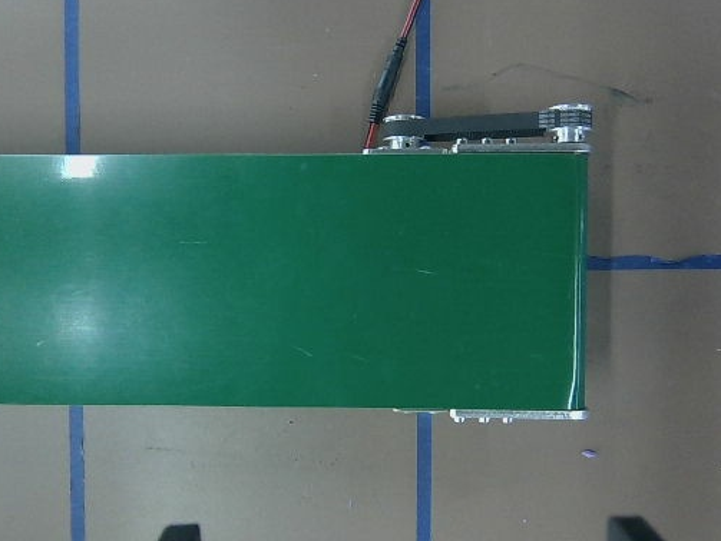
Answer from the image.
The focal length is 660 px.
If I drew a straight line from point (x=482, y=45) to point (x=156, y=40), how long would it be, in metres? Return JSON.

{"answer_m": 0.223}

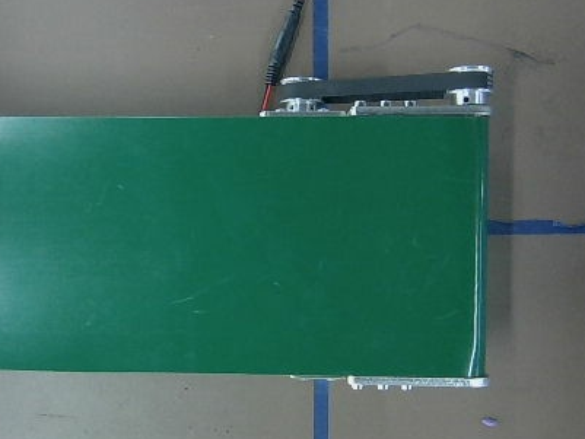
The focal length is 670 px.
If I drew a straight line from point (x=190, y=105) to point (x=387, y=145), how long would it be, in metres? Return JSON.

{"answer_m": 0.143}

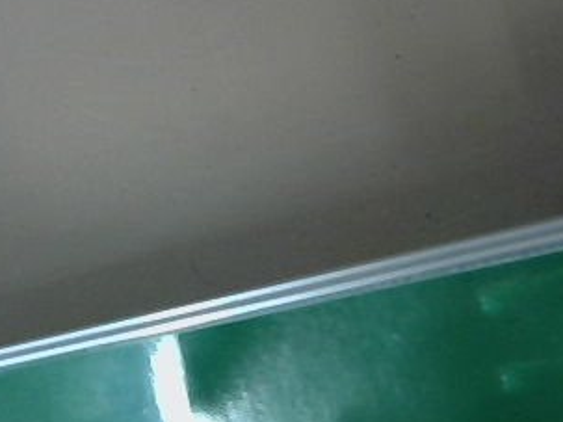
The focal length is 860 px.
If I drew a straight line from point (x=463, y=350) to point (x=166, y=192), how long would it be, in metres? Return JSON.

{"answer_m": 0.108}

